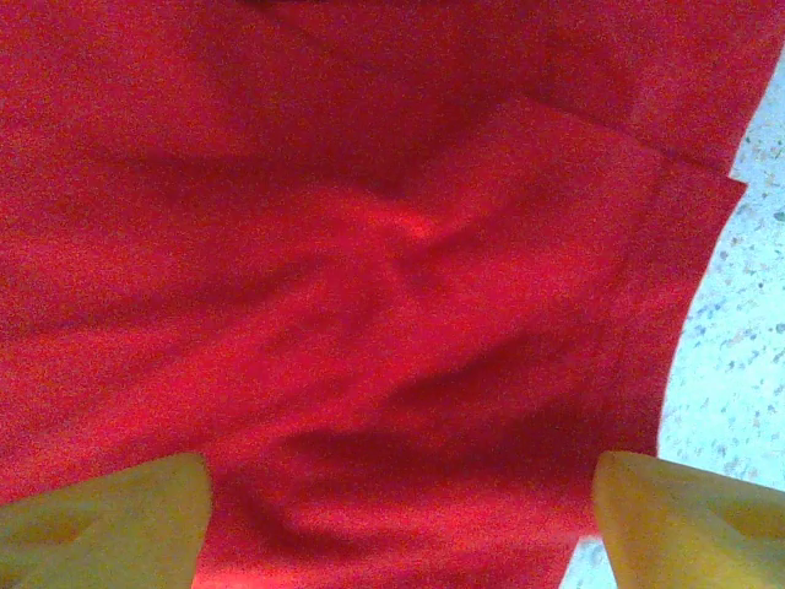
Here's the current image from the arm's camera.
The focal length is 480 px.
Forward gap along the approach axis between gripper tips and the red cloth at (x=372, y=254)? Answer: approx. 2 inches
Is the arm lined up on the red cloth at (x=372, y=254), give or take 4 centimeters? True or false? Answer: true
